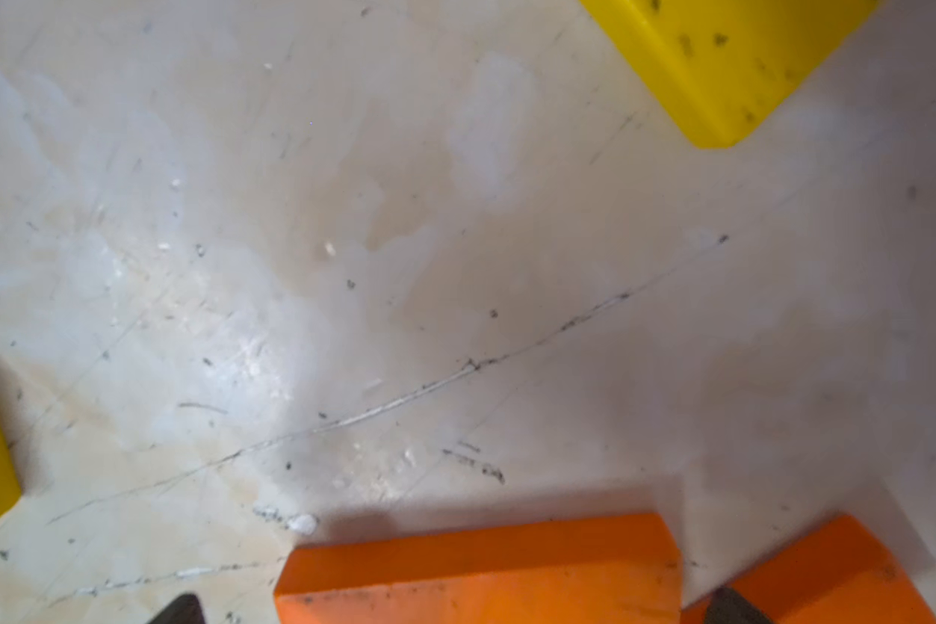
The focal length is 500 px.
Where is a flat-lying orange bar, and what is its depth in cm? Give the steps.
Pixel: (554, 595)
Edges: (280, 621), (681, 584)
Apparent size = sqrt((681 - 280)^2 + (621 - 584)^2) = 403 px
Actual size: about 9.0 cm
Depth = focal length * actual size / apparent size = 500 * 9.0 / 403 = 11.2 cm
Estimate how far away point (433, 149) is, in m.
0.096
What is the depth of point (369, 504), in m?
0.122
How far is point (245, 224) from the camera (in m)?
0.102
